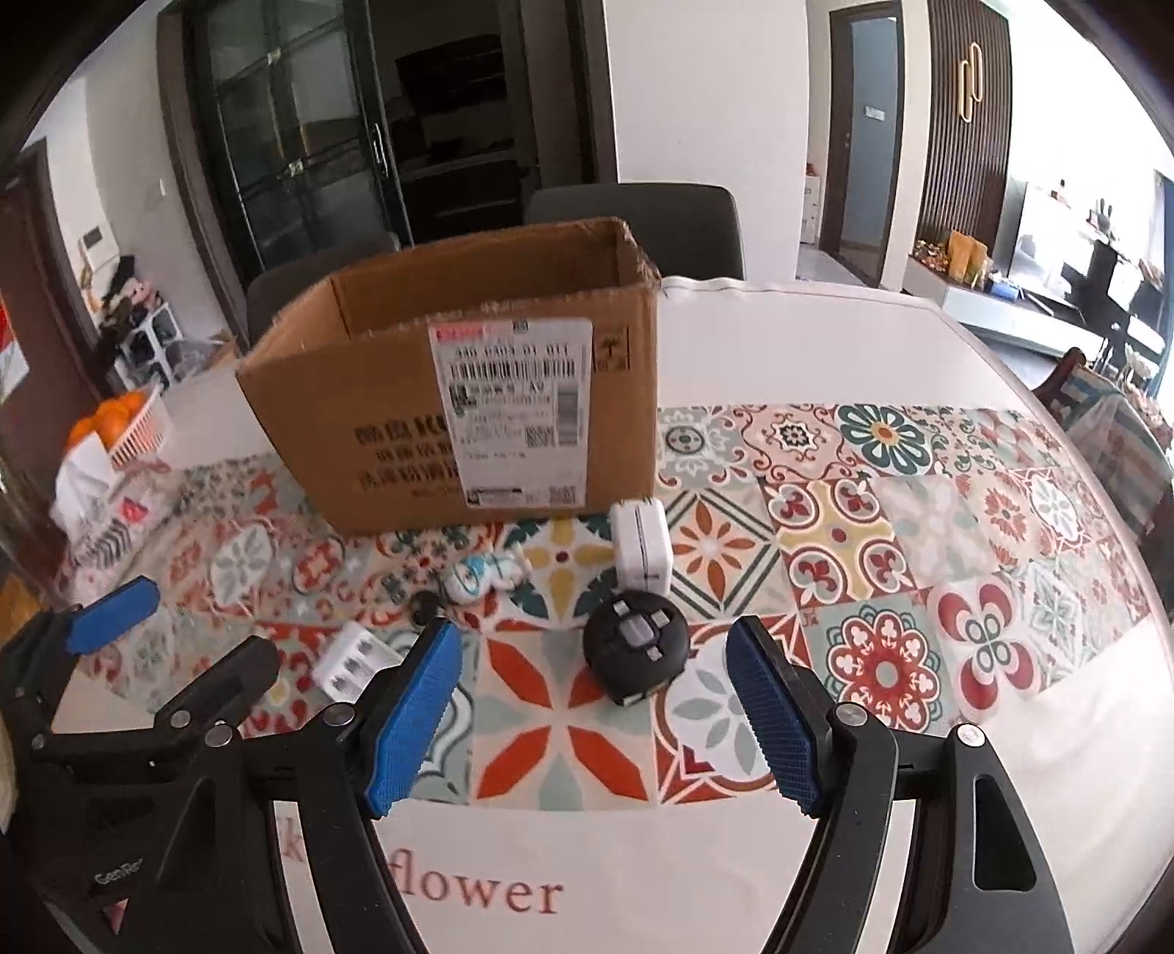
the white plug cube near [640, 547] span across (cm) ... 3
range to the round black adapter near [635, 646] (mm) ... 208
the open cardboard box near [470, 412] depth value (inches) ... 9
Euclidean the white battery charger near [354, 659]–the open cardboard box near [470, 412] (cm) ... 16
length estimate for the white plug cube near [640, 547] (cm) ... 5
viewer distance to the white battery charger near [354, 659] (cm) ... 23
